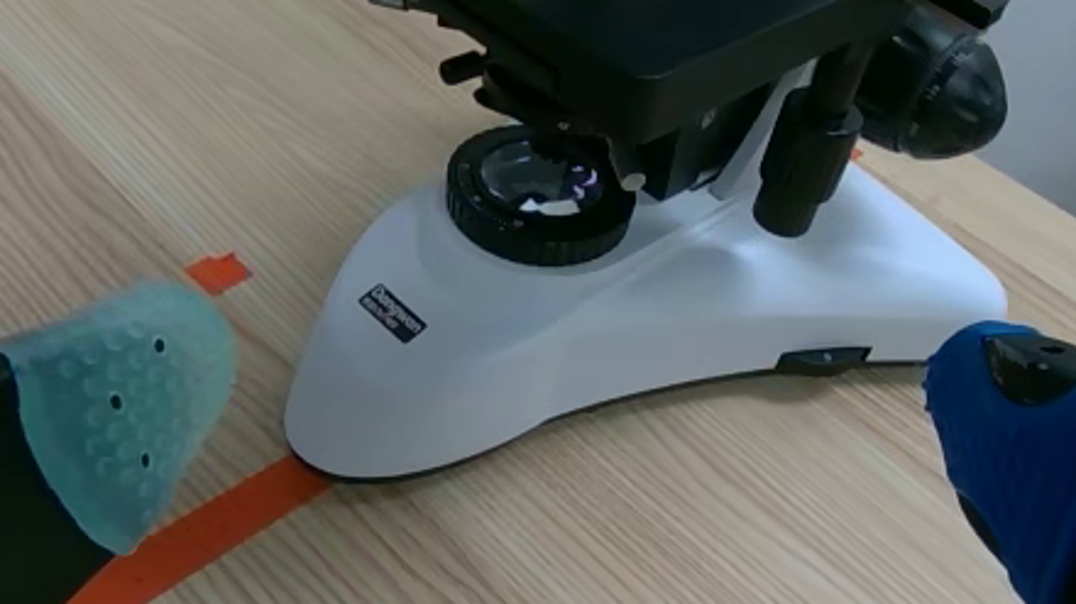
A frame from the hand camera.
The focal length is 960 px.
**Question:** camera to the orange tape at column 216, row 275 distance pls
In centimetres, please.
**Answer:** 38.3cm

